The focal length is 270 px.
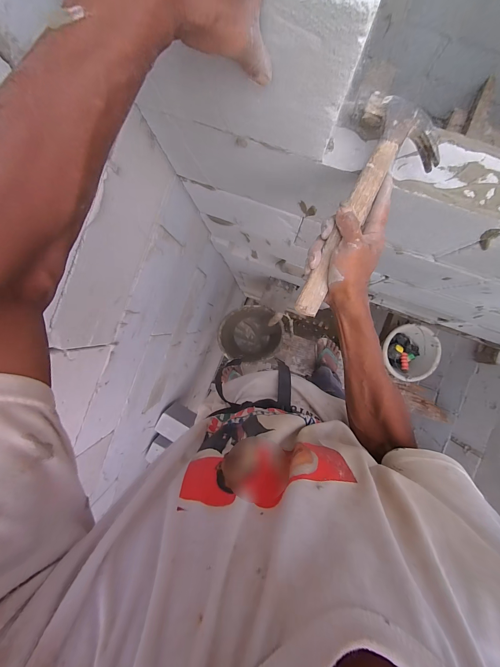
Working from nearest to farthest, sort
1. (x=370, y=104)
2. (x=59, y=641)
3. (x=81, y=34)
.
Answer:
(x=59, y=641)
(x=81, y=34)
(x=370, y=104)

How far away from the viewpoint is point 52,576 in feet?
0.482

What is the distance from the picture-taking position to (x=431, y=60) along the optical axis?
4.262 ft

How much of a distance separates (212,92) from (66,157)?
0.248 meters

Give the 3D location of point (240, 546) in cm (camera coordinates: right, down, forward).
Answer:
(-0.6, 14.5, 18.2)

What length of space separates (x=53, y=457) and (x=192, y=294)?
0.912m

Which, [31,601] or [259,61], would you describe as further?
[259,61]

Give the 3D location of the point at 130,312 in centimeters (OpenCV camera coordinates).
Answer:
(-28.2, -4.9, 63.4)

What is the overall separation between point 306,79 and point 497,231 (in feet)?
1.190

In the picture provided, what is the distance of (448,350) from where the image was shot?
4.803 ft

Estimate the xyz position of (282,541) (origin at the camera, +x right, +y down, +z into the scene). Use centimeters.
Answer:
(2.3, 14.6, 18.8)

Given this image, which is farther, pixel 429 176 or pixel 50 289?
pixel 429 176

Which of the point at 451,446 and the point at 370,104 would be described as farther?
the point at 451,446

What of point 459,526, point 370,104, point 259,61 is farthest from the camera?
point 370,104

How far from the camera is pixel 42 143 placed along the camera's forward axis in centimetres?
17.0

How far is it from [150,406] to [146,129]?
3.024 feet

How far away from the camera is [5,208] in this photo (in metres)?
0.168

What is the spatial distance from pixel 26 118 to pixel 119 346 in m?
0.540

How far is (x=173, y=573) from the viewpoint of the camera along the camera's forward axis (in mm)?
163

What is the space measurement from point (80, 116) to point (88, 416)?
62.9 cm

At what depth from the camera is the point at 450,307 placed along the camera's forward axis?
0.942m

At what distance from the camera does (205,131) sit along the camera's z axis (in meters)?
0.407

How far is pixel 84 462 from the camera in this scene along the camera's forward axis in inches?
27.04
